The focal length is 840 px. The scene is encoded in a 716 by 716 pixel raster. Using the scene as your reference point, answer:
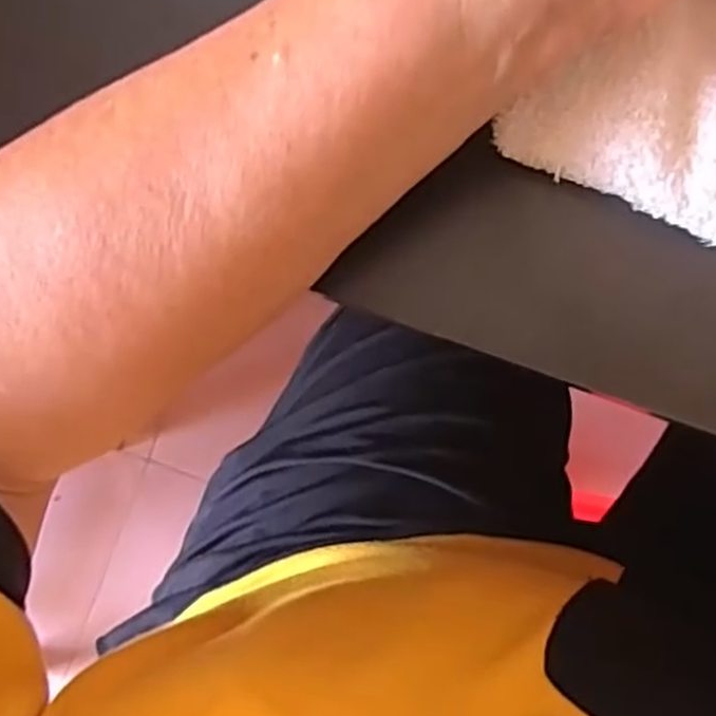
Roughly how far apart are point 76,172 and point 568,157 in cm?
14.0

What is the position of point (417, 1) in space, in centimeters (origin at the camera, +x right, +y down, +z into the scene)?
(1.4, -8.4, 19.5)

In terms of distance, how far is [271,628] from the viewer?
278mm

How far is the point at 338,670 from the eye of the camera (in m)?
0.251

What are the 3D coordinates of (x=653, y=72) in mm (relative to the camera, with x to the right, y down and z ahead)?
(87, -84, 239)

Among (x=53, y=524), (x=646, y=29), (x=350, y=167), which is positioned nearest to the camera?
(x=350, y=167)

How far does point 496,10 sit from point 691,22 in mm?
84

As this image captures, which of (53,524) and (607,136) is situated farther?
(53,524)

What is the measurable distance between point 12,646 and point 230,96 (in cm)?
15.8

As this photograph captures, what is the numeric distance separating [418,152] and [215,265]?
0.206 ft

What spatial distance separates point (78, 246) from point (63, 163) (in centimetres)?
2.2

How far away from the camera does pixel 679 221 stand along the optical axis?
247mm

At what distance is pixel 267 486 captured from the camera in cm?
44.5

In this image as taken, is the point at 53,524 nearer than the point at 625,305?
No

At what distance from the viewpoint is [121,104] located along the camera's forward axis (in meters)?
0.221

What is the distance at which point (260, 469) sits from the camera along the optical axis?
459mm

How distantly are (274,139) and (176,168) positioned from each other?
0.026 m

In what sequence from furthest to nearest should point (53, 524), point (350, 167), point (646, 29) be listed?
point (53, 524), point (646, 29), point (350, 167)

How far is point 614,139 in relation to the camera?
24.2 cm

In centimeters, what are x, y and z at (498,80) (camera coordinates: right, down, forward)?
(3.7, -7.2, 21.3)

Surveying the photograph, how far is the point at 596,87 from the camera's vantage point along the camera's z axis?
0.800 ft

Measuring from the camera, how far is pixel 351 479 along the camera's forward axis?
42.7 centimetres

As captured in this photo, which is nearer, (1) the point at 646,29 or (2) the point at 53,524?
(1) the point at 646,29
